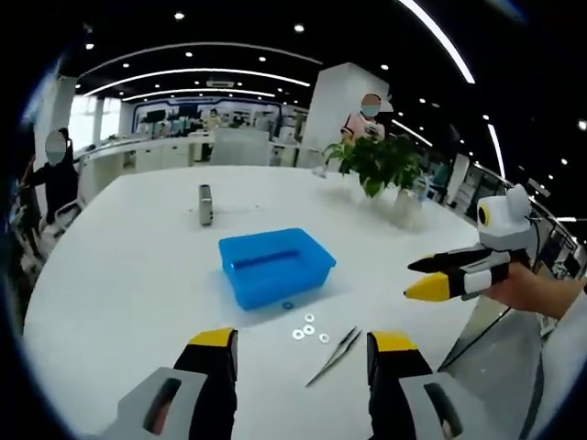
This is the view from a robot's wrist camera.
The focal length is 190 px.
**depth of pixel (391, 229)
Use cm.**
63.9 centimetres

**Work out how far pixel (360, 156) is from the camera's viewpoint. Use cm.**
66.8 centimetres

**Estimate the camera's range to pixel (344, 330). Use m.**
0.268 metres

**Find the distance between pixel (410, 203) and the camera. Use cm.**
63.2 centimetres

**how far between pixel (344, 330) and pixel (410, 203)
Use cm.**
56.0 centimetres

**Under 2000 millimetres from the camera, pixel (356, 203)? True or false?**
true

